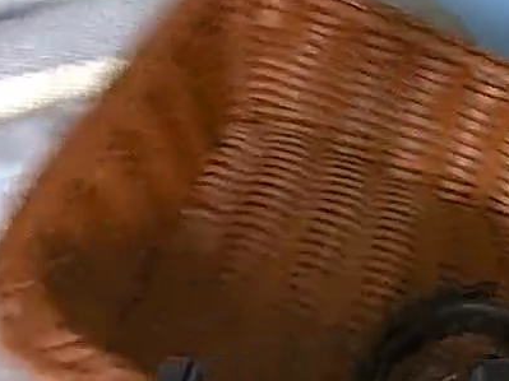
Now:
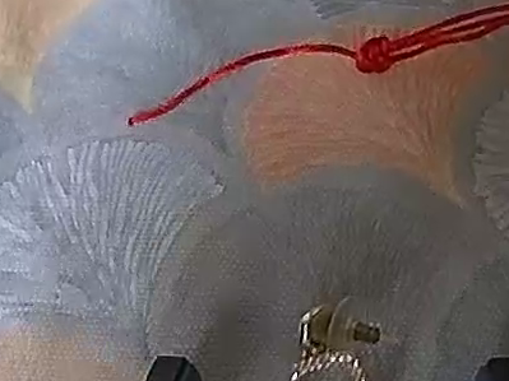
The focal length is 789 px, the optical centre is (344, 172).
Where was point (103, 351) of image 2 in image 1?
out of view
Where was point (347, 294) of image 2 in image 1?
out of view
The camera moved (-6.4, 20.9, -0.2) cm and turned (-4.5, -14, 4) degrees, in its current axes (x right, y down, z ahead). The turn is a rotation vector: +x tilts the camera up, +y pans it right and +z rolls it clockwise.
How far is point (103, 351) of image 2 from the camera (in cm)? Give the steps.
In image 1: out of view, so can't triangulate
Depth by eye: about 13.2 cm
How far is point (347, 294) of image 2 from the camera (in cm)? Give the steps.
In image 1: out of view, so can't triangulate
Depth by eye: about 14.0 cm
